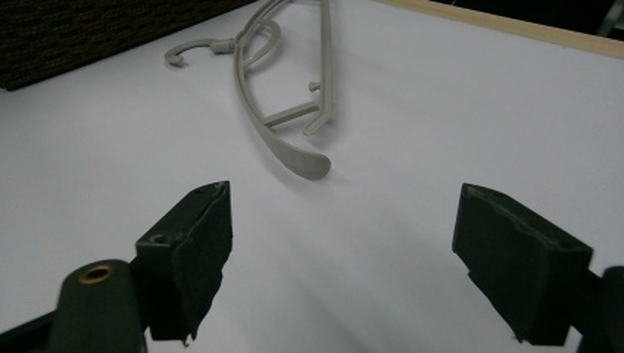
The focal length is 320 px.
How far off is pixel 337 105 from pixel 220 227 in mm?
216

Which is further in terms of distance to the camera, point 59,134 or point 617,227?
point 59,134

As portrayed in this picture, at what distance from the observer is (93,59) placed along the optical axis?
1.253 feet

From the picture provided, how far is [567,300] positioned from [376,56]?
1.016 ft

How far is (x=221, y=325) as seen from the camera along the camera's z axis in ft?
0.535

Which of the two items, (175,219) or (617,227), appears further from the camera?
(617,227)

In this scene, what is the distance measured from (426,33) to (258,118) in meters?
0.231

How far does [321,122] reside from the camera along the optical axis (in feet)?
0.810

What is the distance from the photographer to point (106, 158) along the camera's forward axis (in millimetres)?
264

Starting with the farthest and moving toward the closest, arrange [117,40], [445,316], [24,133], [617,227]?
[117,40] > [24,133] > [617,227] > [445,316]

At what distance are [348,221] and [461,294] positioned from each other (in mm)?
73

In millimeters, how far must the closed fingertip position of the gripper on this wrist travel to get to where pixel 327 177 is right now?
114

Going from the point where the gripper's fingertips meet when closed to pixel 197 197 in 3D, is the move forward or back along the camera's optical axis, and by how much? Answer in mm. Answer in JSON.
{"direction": "back", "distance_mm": 27}

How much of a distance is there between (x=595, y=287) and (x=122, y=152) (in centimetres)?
29.8

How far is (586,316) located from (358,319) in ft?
0.360

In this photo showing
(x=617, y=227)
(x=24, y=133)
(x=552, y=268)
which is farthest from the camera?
(x=24, y=133)

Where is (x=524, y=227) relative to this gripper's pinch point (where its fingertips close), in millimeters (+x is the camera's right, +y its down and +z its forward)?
(40, 5, -39)

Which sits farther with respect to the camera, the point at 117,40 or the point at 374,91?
the point at 117,40

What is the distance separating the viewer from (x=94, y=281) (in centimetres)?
6.1

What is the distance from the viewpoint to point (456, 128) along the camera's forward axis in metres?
0.249

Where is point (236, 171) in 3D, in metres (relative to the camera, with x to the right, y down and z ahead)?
(-0.056, -0.004, 0.238)

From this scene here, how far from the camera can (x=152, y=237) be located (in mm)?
68

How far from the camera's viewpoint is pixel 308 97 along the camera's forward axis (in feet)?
0.968

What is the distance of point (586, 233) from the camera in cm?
18.0

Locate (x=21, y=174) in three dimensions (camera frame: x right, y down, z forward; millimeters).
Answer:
(-238, -2, 260)

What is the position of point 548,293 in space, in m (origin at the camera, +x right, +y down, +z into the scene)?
(0.050, 0.025, 0.067)

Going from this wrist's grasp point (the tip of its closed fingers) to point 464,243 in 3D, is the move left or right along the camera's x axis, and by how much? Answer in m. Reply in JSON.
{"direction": "right", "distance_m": 0.036}
